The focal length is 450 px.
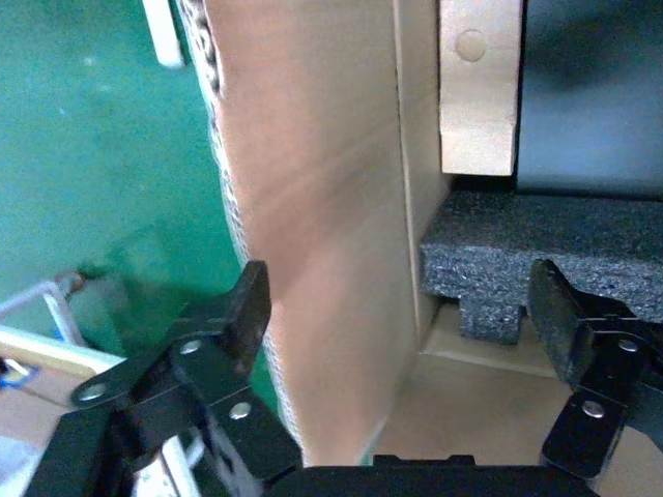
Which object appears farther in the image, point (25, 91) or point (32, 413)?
point (25, 91)

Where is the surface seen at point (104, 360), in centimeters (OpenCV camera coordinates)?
(-59.0, 29.4, 120.9)

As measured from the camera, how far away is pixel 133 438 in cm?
10.1

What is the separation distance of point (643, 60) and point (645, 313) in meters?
0.164

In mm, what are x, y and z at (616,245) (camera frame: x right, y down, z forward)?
(184, -2, 277)

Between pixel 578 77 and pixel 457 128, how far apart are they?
8.8 cm

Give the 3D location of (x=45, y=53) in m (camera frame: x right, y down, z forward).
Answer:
(-0.803, -0.550, 1.324)

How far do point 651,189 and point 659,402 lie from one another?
28.5 centimetres

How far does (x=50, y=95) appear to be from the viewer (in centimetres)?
140.5

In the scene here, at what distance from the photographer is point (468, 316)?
0.343 meters

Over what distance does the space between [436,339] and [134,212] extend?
1.390 metres

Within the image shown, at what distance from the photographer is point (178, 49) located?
3.643 feet

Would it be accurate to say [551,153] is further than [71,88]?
No

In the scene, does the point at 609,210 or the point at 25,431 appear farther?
the point at 25,431

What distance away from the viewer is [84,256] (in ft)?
5.880

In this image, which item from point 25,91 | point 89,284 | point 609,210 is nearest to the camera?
point 609,210

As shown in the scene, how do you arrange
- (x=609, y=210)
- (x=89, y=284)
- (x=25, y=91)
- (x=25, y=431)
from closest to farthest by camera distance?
(x=609, y=210)
(x=25, y=431)
(x=25, y=91)
(x=89, y=284)

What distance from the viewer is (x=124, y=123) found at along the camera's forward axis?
52.62 inches

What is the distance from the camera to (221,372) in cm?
10.3

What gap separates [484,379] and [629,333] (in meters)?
0.231

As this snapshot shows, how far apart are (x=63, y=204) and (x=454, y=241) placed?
5.612ft

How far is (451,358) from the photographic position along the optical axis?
0.349 metres

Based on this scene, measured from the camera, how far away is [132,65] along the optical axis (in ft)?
3.975
